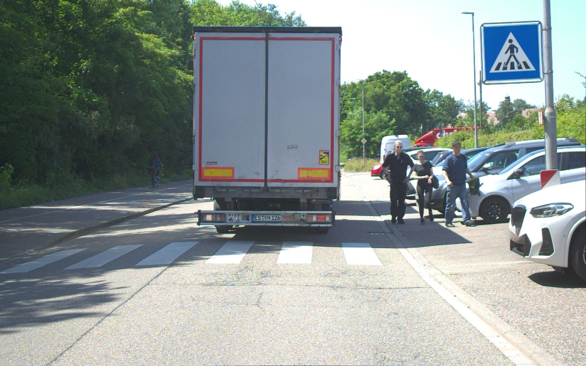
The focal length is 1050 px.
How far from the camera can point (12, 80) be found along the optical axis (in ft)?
122

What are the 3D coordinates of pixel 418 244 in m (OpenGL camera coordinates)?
(2.24, -1.13, -18.29)

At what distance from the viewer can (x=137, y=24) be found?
59.2 m

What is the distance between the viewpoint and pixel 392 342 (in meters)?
8.64

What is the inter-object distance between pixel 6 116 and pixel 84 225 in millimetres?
14706

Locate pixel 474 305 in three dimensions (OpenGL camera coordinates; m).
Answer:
(1.89, -1.29, -10.77)

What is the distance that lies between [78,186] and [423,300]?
99.8ft

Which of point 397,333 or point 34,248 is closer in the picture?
point 397,333

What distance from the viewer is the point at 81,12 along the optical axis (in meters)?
46.7

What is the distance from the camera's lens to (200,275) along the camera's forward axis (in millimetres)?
13195

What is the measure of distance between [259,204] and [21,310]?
1063 cm

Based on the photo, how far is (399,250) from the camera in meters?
17.1

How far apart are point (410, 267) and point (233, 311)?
4786 mm

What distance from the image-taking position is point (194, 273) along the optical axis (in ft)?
44.7

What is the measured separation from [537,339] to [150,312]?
12.4ft

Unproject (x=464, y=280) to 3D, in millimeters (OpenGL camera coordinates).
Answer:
(2139, -1233, -12885)

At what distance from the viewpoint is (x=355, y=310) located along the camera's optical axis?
10302mm

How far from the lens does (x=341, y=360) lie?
7780 millimetres

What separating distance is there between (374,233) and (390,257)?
4515mm

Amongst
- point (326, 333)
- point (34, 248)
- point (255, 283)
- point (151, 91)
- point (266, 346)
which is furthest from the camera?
point (151, 91)

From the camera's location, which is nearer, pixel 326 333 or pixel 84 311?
pixel 326 333

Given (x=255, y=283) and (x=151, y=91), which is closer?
(x=255, y=283)

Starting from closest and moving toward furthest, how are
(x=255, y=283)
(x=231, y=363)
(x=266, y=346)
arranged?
(x=231, y=363) → (x=266, y=346) → (x=255, y=283)
